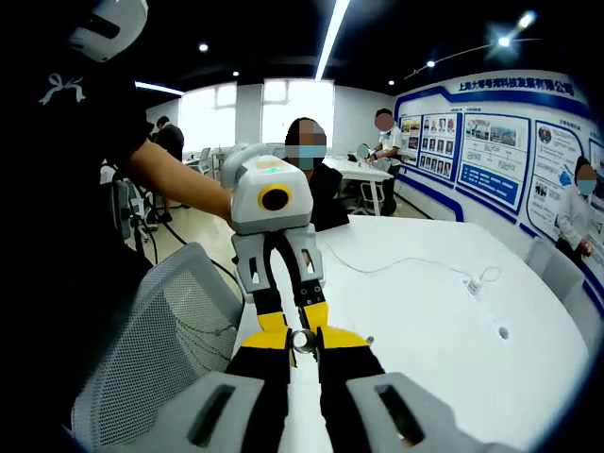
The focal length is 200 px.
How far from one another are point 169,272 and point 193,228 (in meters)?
2.56

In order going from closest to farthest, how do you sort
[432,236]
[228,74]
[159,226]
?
[432,236] → [159,226] → [228,74]

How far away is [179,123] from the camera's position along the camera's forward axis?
154.27 inches

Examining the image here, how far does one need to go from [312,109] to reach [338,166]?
253.8 centimetres

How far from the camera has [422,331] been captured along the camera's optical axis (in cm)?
31.1

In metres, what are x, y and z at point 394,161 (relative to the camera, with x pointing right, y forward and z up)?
(1.210, 2.379, 0.975)

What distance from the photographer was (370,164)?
2.77 meters

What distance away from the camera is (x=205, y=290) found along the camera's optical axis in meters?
0.32

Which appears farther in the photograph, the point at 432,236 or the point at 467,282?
the point at 432,236

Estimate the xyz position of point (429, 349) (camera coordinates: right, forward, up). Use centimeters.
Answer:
(23.1, 27.0, -21.5)

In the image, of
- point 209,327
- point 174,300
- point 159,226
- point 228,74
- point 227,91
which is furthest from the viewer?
point 227,91

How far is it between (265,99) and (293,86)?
73.8 cm

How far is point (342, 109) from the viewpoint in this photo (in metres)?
3.93

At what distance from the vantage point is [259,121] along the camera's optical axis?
13.404 ft

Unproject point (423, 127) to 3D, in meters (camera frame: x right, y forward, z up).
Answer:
(2.181, 2.834, 1.964)

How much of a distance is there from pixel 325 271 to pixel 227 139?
485.6cm

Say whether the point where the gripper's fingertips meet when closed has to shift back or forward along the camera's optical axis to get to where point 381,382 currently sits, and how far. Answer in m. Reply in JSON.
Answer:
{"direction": "back", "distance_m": 0.077}

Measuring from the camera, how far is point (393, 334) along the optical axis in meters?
0.32

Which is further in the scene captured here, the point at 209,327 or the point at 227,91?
the point at 227,91

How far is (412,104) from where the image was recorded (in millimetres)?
2981

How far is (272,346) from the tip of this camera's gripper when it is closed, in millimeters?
52

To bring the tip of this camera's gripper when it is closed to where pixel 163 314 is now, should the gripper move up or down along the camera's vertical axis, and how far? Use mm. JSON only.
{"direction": "down", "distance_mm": 60}

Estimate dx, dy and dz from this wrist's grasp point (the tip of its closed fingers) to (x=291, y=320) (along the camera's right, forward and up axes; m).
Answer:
(-0.031, 0.225, -0.101)

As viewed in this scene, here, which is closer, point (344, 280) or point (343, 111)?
point (344, 280)

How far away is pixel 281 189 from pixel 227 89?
531.8 centimetres

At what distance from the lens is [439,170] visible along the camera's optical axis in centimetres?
258.0

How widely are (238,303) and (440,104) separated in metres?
3.71
